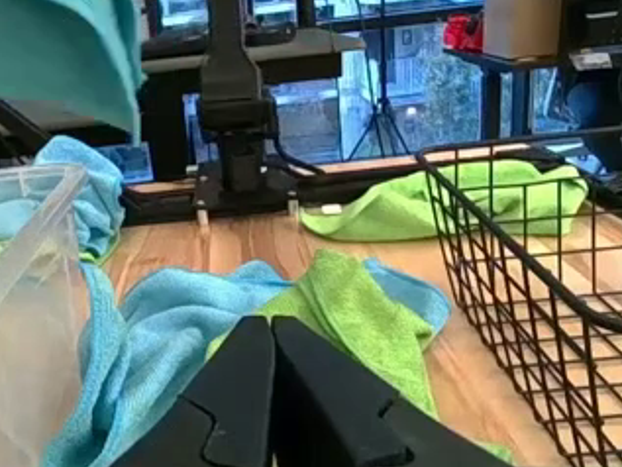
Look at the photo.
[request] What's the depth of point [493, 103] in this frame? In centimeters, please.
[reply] Depth: 277.5 centimeters.
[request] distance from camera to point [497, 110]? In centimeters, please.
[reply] I'd say 278.8 centimeters.
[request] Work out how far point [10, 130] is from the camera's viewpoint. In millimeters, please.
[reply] Its depth is about 697 millimeters.
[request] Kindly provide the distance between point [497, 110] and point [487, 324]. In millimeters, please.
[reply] I'd say 2476 millimeters.
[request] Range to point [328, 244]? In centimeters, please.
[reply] Somewhere near 65.7 centimeters.
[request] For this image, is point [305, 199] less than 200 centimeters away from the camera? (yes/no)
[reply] Yes
